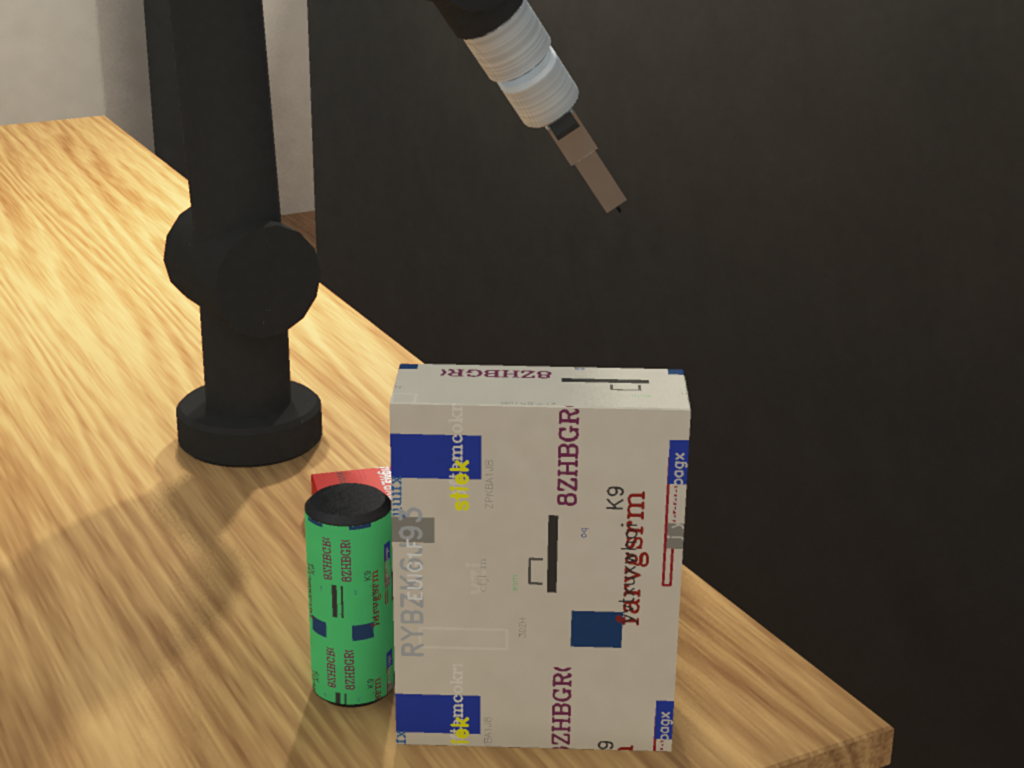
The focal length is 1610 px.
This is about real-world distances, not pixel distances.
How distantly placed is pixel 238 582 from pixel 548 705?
11.67 inches

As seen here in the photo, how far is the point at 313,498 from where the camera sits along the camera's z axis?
97.7 cm

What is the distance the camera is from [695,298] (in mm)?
1743

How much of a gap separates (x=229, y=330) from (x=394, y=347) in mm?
303

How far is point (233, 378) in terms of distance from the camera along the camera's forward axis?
1323 mm

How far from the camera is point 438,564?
3.028 ft

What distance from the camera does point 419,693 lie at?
3.137 ft

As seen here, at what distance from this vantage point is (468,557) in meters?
0.921

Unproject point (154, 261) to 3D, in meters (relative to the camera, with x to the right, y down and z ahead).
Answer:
(-0.407, -0.140, 1.834)

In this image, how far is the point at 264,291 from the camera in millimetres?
1285

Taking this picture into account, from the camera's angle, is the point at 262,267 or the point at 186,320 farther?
the point at 186,320

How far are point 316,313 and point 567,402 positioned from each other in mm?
828

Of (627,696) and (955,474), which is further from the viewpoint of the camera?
(955,474)

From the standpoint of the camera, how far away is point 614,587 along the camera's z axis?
36.41 inches

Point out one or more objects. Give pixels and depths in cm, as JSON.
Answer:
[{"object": "box", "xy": [537, 554], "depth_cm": 91.8}]

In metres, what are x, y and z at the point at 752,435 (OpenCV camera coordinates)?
(0.253, 0.054, 1.691)

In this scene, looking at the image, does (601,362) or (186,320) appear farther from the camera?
(601,362)

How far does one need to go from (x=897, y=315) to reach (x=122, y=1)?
3016mm
